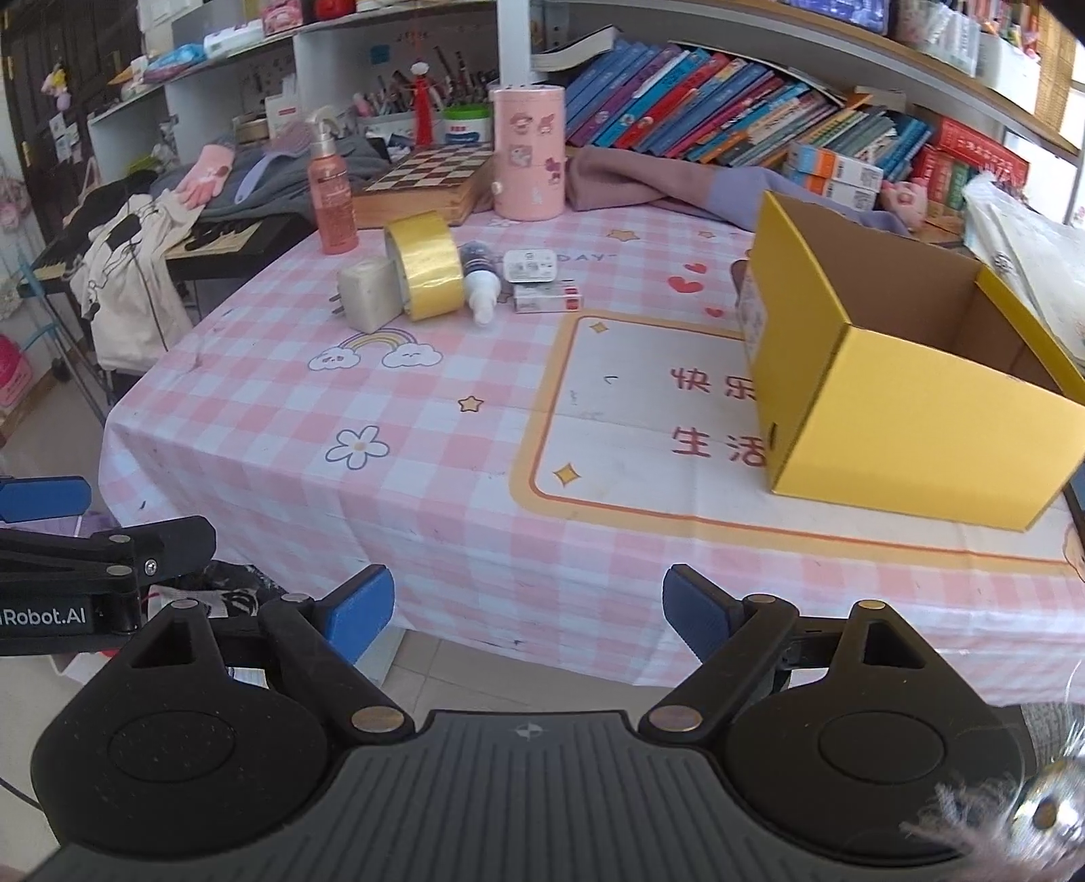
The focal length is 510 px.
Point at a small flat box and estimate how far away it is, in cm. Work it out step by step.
Pixel: (547, 298)
Opposite edges: (513, 301), (581, 294)
Apparent span = sqrt((581 - 513)^2 + (301 - 294)^2) = 68 px
Actual span: about 5.5 cm
Depth = focal length * actual span / apparent span = 510 * 5.5 / 68 = 41.2 cm
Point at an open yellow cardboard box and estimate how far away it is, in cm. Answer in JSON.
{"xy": [902, 421], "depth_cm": 20.9}
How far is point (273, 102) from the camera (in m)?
0.744
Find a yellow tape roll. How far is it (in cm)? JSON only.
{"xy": [424, 266], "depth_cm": 34.9}
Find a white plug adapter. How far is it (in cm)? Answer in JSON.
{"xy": [365, 296], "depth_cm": 36.5}
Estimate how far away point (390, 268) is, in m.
0.374
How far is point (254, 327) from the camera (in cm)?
41.0
